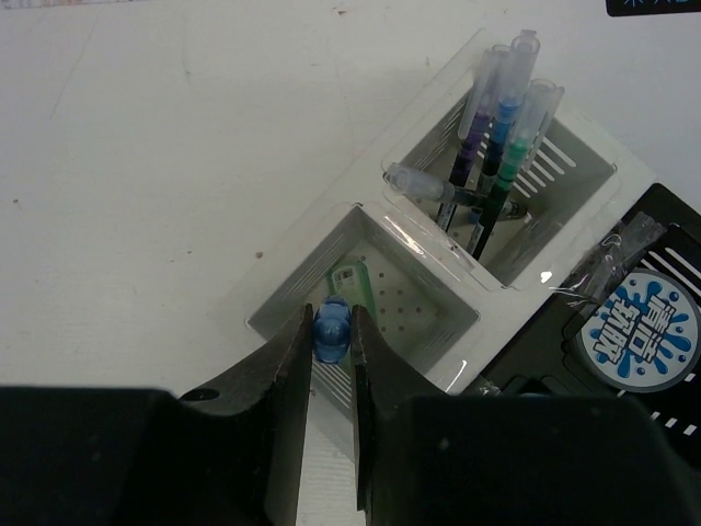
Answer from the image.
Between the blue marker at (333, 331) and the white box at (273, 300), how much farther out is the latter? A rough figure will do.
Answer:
6 centimeters.
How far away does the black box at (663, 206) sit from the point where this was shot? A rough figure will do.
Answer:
19 centimeters.
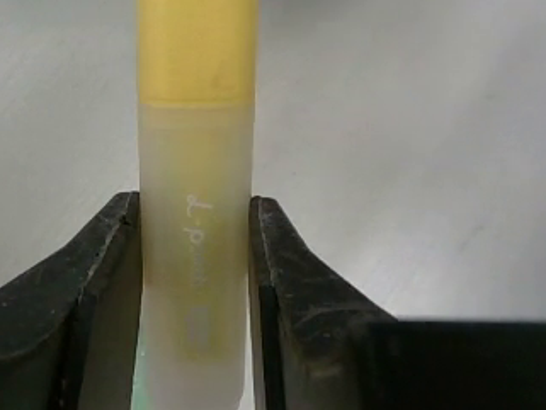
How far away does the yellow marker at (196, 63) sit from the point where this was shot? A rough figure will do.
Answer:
12 centimeters.
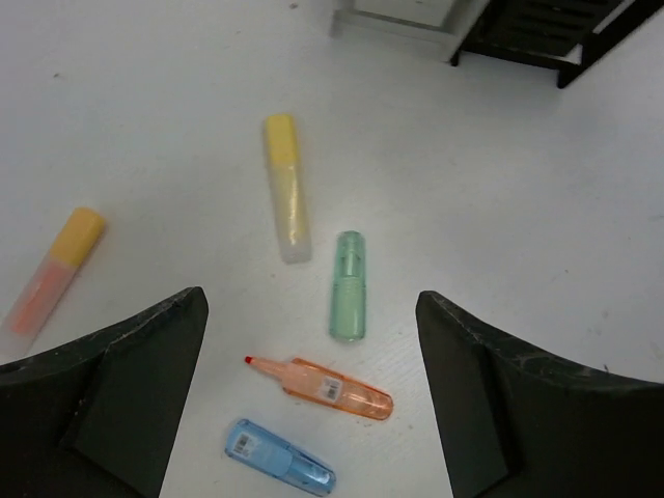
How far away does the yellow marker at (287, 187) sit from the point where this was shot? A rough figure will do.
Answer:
32 centimeters.
